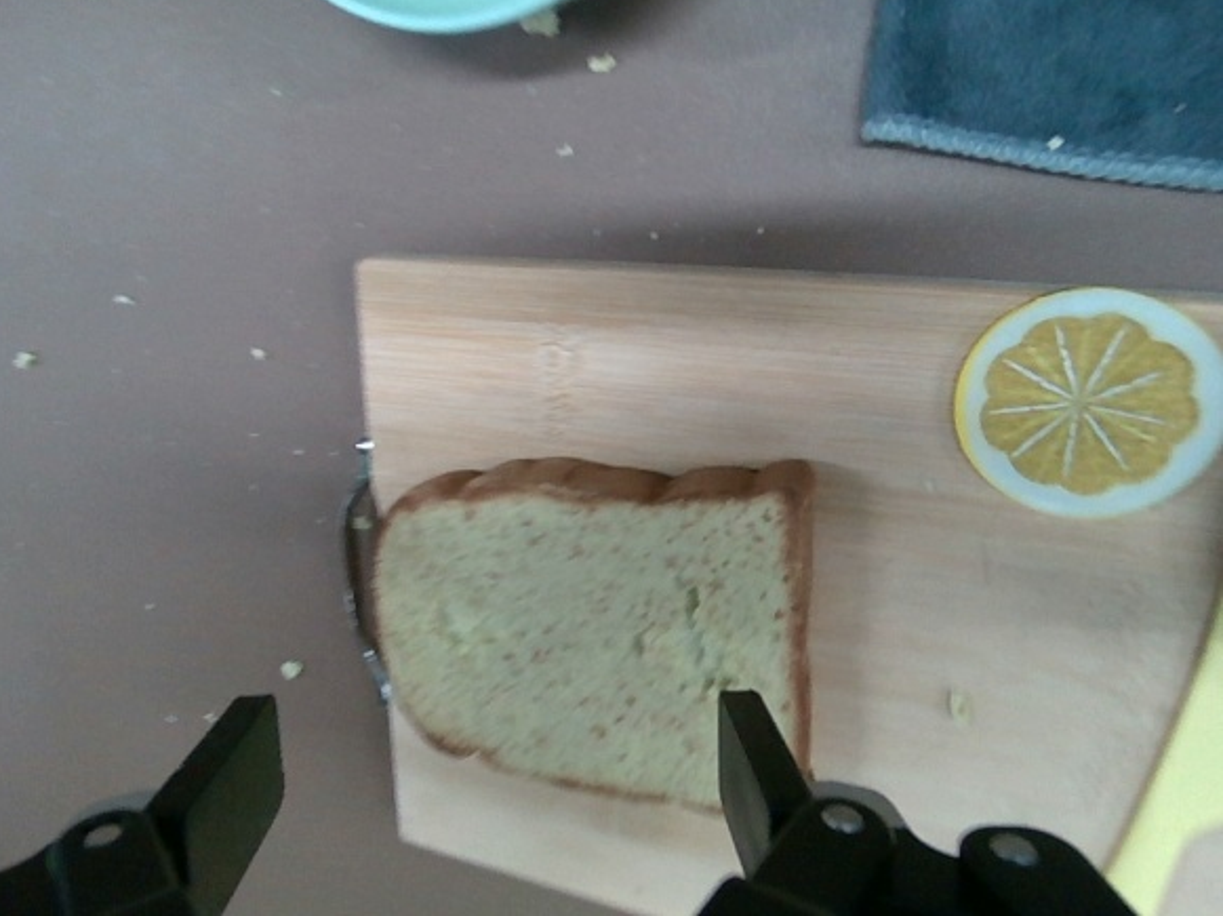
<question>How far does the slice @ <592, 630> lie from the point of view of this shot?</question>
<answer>25.1 centimeters</answer>
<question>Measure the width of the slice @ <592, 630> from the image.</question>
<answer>14.1 centimeters</answer>
